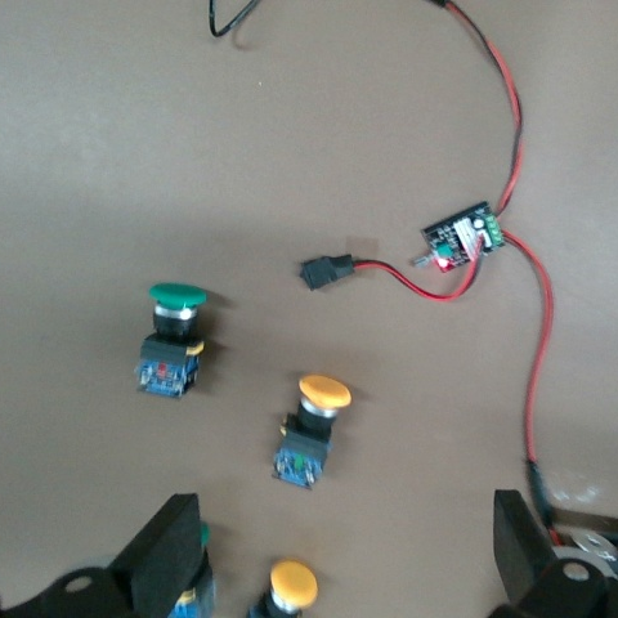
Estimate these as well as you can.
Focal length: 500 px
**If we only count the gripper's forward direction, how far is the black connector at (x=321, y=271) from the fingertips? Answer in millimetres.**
Approx. 203 mm.

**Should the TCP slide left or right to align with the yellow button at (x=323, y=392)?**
Left.

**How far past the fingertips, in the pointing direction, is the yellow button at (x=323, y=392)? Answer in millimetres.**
Approx. 193 mm.

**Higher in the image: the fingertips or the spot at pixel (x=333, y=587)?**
The fingertips.

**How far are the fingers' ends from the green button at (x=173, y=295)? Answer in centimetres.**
Approx. 24.2 cm.

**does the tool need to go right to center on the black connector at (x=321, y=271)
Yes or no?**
No.

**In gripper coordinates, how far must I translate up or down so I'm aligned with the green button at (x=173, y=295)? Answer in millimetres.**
Up by 59 mm.

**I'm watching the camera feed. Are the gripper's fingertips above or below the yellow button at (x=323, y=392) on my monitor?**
Below.

